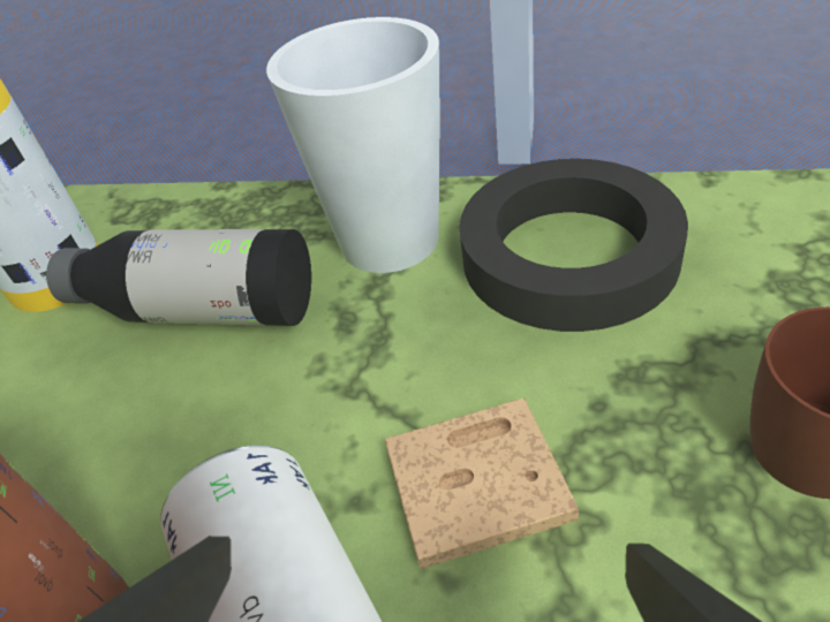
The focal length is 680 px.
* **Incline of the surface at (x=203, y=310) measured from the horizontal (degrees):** 89
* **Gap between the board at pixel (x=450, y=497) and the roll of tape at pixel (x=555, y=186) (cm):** 5
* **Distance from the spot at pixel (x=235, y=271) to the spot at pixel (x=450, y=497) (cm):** 15
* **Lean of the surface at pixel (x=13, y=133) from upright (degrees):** 0
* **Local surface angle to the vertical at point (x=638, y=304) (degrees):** 0
